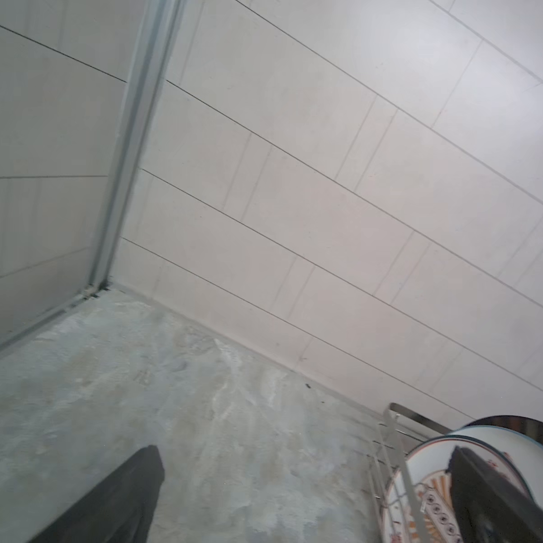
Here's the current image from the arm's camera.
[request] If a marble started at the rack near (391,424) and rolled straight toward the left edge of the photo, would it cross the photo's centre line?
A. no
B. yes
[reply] B. yes
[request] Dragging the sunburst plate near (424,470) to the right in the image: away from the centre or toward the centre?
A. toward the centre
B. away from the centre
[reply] B. away from the centre
